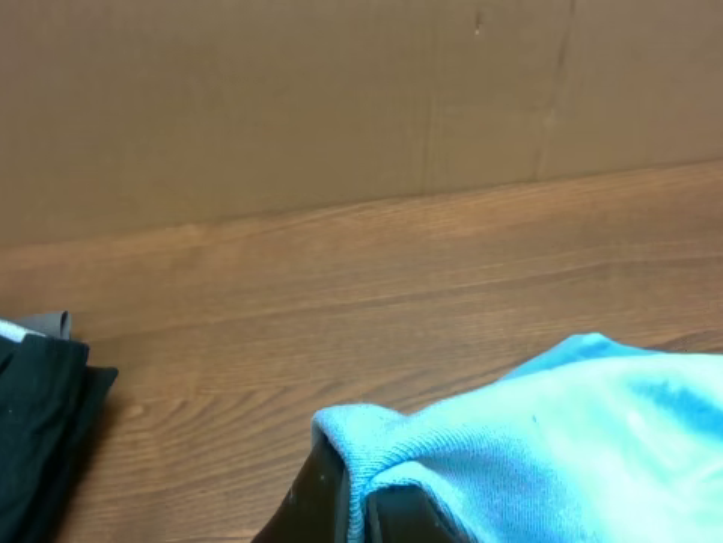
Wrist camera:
Could you tell me how far apart the spot at pixel (594, 236) and the spot at pixel (417, 119) really are, in mm? Answer in a sentence.
Answer:
The spot at pixel (594, 236) and the spot at pixel (417, 119) are 245 mm apart.
Tell me which of the spot at pixel (594, 236) and the spot at pixel (0, 403) is more distant from the lens. Answer in a sentence.
Answer:
Between the spot at pixel (594, 236) and the spot at pixel (0, 403), the greater distance from the camera belongs to the spot at pixel (594, 236).
Could you estimate how far the spot at pixel (417, 119) is from the camera, in mm? Answer in a sentence.
Answer:
The picture puts the spot at pixel (417, 119) at a depth of 559 mm.
